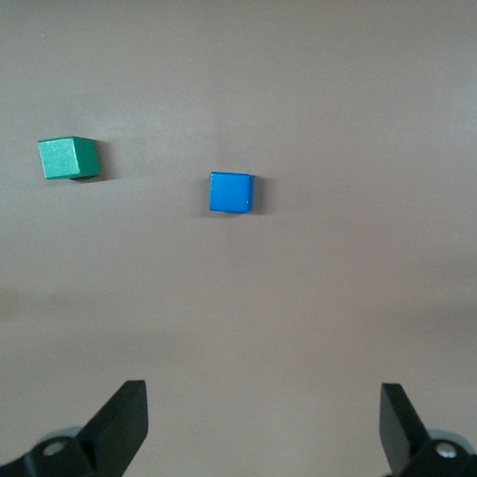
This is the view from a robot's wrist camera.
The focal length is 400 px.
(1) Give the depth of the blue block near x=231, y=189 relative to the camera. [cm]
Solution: Around 50.2 cm.
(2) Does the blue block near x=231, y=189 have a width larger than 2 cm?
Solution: Yes.
